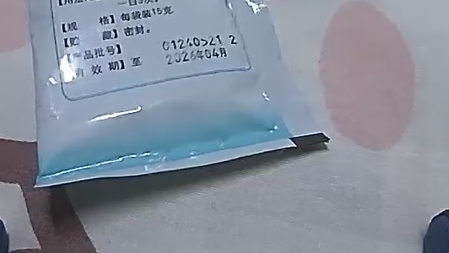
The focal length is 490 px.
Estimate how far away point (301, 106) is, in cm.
12.1
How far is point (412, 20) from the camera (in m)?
0.140
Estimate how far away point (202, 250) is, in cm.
9.8
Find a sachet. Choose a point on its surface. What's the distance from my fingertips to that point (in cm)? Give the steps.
Where the fingertips would meet: at (223, 208), depth ≈ 12.9 cm
Sachet: at (152, 42), depth ≈ 12.3 cm
Ahead = object depth - fingertip depth = 12.3 - 12.9 = -0.6 cm
Right of the fingertips ≈ -1.8 cm
Down from the fingertips ≈ -4.4 cm
Straight-line distance = √(ahead² + right² + down²) = √((-0.6)² + (-1.8)² + (-4.4)²) = 4.8 cm
